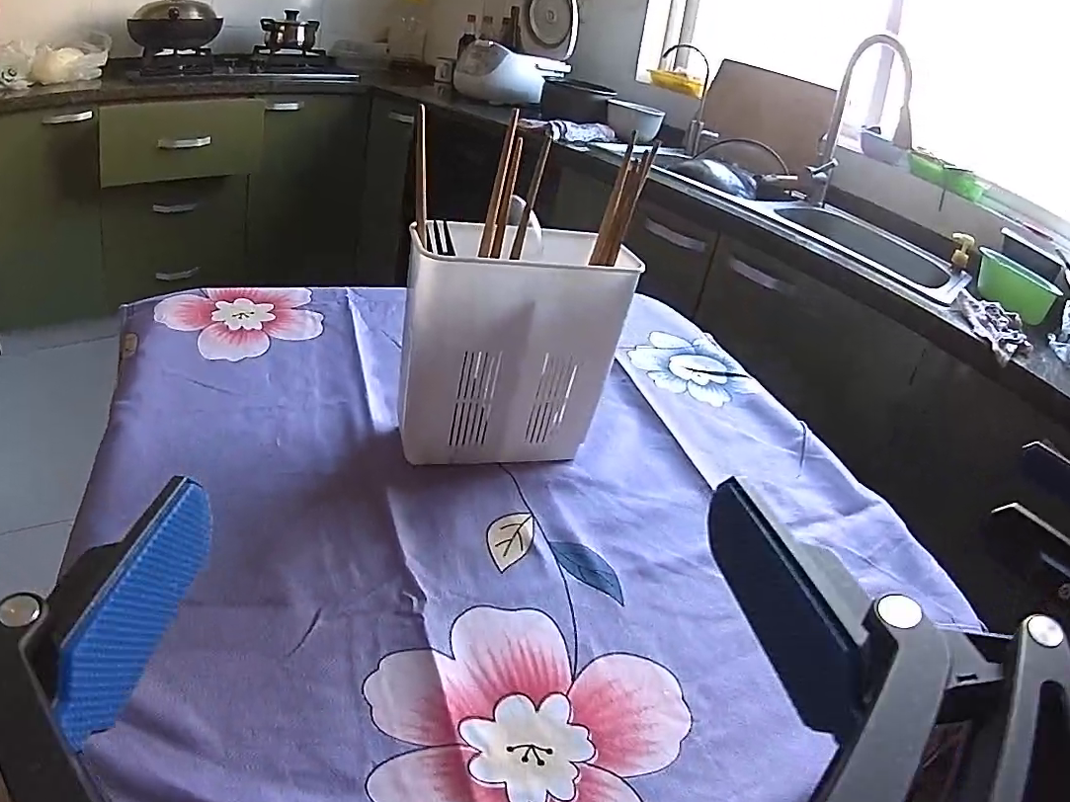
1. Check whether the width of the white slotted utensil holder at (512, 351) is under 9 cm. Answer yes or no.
No
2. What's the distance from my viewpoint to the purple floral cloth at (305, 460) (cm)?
40.0 cm
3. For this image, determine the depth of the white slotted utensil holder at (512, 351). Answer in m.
0.379 m
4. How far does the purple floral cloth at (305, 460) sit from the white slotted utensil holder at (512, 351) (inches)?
6.3 in
